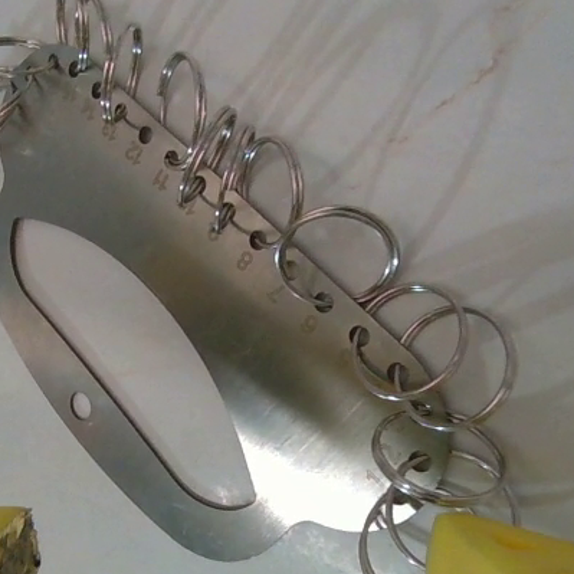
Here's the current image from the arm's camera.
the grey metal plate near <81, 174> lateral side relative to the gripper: left
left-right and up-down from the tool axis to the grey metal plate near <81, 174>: left 4.0 cm / up 4.3 cm
